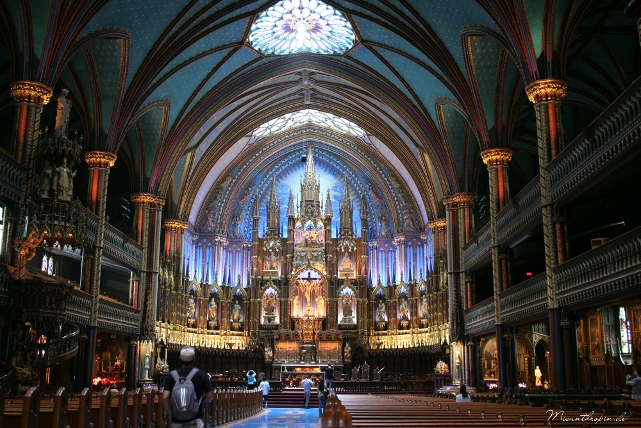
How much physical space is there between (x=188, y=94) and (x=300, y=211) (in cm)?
1238

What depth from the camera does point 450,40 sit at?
23.2m

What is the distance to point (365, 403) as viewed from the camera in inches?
486

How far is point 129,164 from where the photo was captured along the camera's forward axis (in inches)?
1151

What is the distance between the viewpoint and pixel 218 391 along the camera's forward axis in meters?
15.0

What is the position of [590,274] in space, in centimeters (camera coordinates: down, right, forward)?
(144, 636, 1571)

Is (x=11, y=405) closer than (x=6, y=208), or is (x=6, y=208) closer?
(x=11, y=405)

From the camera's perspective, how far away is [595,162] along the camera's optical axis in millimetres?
15383

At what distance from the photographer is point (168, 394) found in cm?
692

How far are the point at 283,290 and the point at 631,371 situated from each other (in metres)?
20.8

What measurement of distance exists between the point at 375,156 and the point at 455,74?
14513 millimetres

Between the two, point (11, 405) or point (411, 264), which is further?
point (411, 264)

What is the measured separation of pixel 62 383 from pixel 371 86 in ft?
59.3

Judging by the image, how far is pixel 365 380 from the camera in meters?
32.3

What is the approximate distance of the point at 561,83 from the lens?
733 inches

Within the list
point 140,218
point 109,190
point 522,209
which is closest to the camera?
point 522,209

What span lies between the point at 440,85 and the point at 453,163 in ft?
12.4

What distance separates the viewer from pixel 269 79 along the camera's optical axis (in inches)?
1266

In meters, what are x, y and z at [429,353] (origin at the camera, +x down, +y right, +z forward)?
(6.96, 5.47, 33.31)

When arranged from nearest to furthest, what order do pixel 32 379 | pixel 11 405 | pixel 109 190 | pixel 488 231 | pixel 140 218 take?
pixel 11 405, pixel 32 379, pixel 488 231, pixel 140 218, pixel 109 190

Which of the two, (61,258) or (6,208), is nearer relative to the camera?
(6,208)

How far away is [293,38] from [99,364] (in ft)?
56.4

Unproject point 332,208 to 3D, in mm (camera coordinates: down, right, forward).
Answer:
(-349, 718, 40344)
